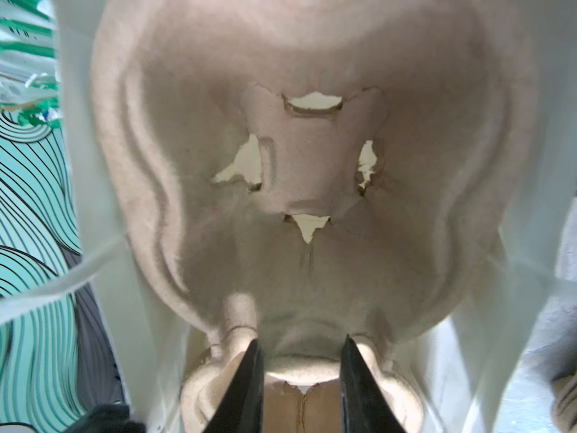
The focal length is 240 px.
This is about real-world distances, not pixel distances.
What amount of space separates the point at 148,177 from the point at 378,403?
90 millimetres

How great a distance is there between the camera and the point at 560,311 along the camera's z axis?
0.253 metres

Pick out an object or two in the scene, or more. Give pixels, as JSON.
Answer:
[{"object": "pulp carrier", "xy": [302, 262]}]

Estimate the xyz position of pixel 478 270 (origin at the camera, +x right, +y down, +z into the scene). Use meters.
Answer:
(0.059, 0.016, 0.073)

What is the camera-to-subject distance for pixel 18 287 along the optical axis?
446mm

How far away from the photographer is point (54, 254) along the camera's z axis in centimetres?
48.7

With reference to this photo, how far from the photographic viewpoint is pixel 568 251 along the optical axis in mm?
242

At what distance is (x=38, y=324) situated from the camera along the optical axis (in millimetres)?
470

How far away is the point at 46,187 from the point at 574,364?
82.1 centimetres

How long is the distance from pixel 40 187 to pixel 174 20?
0.581m

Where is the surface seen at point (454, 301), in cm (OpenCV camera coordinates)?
(5.5, 2.6, 7.8)

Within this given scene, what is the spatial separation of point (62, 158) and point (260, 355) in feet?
2.003

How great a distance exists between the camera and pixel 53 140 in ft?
1.580

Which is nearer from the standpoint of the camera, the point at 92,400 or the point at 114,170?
the point at 114,170

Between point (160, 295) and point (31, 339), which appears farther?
point (31, 339)

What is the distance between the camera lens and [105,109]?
6.4 cm

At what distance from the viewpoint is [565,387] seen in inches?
8.93

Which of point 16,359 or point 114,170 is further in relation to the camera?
point 16,359
